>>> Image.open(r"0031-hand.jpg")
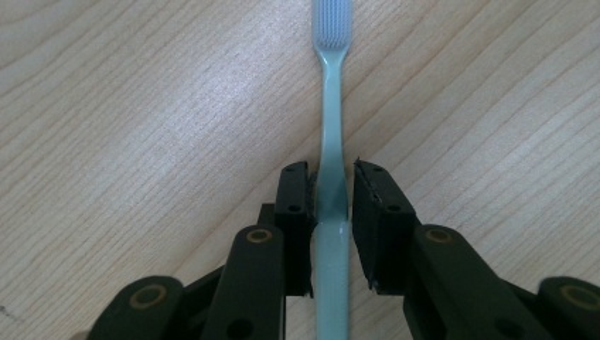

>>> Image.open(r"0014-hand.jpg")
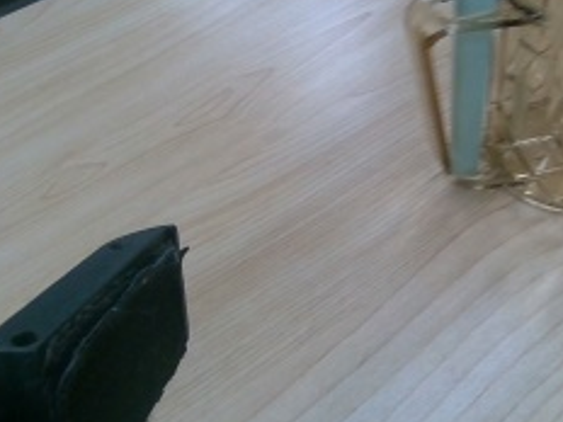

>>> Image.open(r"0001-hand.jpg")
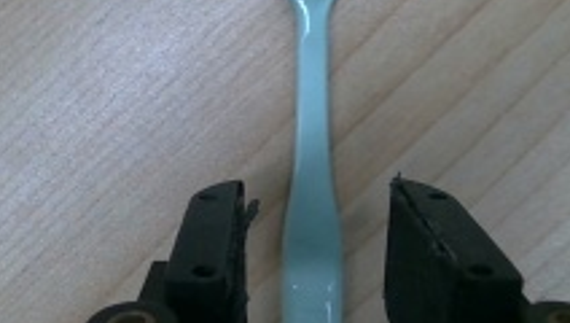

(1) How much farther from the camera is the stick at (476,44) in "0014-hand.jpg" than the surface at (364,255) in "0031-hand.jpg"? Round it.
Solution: 7 centimetres
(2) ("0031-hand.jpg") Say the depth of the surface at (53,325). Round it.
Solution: About 13 centimetres
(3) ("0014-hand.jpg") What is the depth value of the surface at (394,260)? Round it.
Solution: About 20 centimetres
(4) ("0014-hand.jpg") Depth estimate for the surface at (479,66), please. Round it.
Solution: About 16 centimetres
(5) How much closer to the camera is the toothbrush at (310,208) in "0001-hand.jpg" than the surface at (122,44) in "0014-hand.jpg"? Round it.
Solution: 22 centimetres
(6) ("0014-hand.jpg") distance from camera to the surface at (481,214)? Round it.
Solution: About 21 centimetres
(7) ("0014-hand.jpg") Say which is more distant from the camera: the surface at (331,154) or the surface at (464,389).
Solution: The surface at (331,154)
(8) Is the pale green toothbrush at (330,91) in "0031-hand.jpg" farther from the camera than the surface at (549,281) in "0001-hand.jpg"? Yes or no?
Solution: No
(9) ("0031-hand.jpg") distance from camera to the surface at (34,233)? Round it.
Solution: About 12 centimetres
